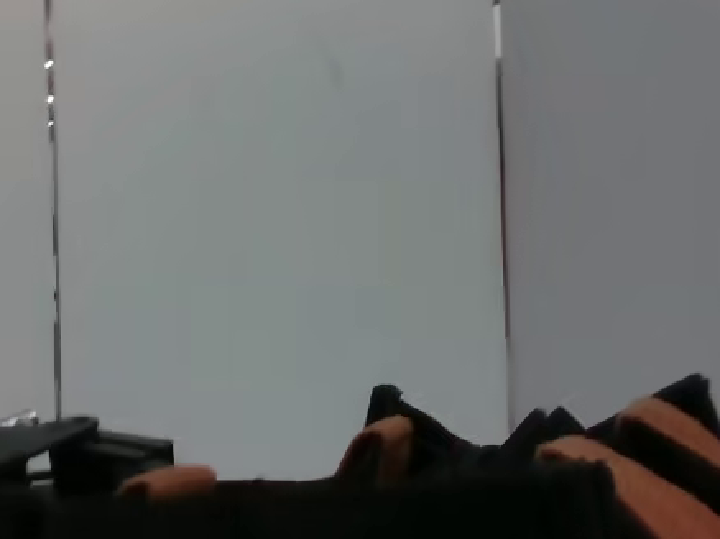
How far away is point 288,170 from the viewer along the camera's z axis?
81.4 cm

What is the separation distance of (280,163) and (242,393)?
190 mm

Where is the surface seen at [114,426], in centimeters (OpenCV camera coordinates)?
(-18.8, 12.0, 75.5)

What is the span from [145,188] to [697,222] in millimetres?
400

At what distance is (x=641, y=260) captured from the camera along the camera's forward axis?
74.0 cm

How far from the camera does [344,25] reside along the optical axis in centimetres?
83.5

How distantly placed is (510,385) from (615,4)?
0.346 m

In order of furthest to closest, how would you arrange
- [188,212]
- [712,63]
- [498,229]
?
[498,229]
[188,212]
[712,63]

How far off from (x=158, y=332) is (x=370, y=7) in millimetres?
328

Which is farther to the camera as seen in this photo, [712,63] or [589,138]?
[589,138]

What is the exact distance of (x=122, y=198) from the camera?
753mm

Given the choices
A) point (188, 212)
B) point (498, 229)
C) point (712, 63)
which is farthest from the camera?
point (498, 229)

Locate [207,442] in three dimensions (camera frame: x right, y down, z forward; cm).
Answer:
(-12.1, 13.8, 78.7)

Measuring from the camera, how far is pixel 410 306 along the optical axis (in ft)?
2.838

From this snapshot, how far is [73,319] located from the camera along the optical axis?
739 mm

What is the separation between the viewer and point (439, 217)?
0.877 m

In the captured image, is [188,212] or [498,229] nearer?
[188,212]

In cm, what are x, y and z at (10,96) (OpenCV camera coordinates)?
(-25.4, -12.6, 71.4)

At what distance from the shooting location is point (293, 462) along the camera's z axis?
81.9cm

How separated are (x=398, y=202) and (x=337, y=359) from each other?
0.475 feet

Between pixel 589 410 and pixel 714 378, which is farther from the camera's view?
pixel 589 410

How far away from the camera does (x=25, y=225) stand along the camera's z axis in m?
0.721

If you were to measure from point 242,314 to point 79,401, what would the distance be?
143mm
